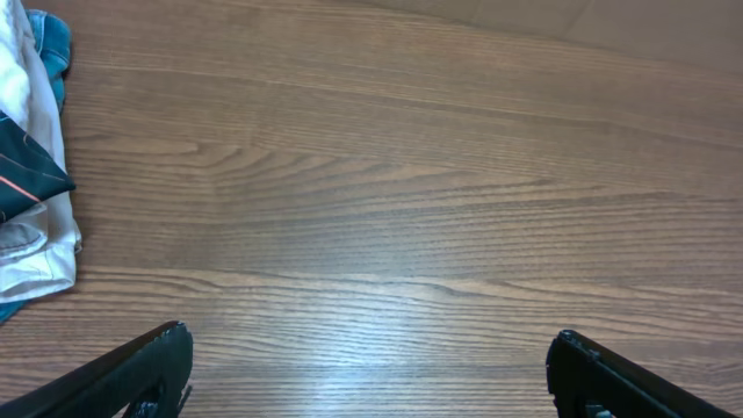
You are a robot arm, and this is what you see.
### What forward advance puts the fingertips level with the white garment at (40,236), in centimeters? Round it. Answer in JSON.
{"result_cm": 14}

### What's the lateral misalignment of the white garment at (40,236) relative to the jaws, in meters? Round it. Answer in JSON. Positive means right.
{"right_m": -0.22}

